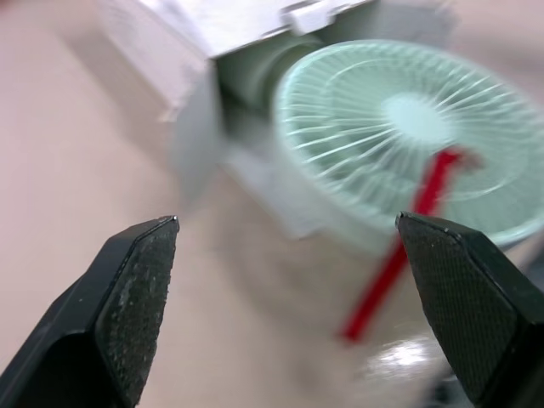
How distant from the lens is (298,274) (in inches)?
7.42

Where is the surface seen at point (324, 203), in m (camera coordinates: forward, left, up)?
(0.139, -0.022, 0.000)

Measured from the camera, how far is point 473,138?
0.553 ft

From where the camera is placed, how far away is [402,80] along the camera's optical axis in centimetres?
19.0

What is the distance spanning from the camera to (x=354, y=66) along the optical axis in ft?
0.625

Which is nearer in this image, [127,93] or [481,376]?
[481,376]

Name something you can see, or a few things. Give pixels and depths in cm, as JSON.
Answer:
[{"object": "fan", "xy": [407, 140], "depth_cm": 16.0}]

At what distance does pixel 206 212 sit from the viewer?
0.697ft

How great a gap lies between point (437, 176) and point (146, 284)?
0.122m

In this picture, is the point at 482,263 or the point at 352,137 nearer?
the point at 482,263

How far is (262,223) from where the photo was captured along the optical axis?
21.0 centimetres

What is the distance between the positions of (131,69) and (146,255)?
0.297 metres

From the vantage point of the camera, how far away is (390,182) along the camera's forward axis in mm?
144

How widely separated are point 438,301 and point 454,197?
0.081 metres

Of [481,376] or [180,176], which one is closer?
[481,376]

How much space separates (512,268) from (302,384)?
0.385 feet

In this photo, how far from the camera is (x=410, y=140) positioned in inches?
6.31

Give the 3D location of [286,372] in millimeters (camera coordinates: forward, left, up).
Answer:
(154, -6, -79)
